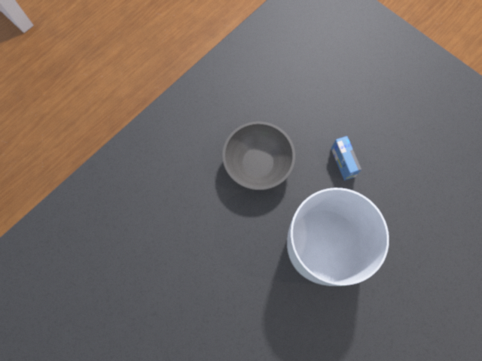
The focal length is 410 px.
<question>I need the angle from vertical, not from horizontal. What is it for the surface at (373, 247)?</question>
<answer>about 3 deg</answer>
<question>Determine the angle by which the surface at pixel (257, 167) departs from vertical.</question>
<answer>about 90 deg</answer>
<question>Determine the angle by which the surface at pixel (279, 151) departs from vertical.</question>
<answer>about 47 deg</answer>
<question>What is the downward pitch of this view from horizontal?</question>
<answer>about 73 deg</answer>
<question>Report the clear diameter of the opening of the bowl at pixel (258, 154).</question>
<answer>about 3.9 in</answer>
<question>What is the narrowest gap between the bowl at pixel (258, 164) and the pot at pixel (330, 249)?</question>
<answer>about 2.0 in</answer>
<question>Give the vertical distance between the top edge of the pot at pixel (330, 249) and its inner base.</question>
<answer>about 3.7 in</answer>
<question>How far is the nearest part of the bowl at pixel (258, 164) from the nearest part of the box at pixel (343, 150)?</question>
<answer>about 2.5 in</answer>
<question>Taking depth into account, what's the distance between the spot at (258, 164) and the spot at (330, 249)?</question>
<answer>about 6.5 in</answer>
